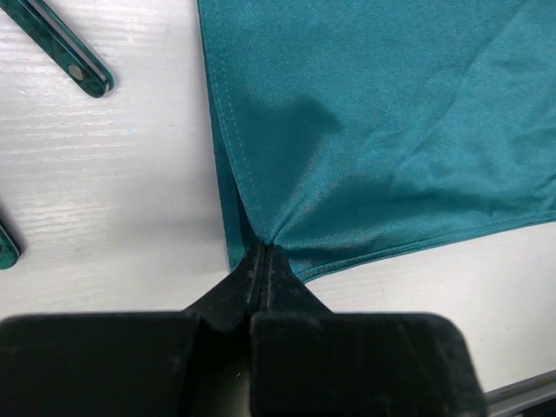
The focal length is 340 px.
Question: Distance of the surface at (162, 174) relative to the surface at (526, 101) (millimetres)?
Answer: 216 mm.

Question: Tell me: the surface at (413, 371) or the surface at (488, 360), which is nearer the camera?
Answer: The surface at (413, 371).

Question: Depth reading at the surface at (83, 194) (millimetres)?
Answer: 151 mm.

Question: does the surface at (518, 48) exceed 400 mm in distance from the camera
Return a boolean.
Answer: False

Question: So how far away from us is the surface at (526, 101) in this picture (millimetres)?
Answer: 205 mm.

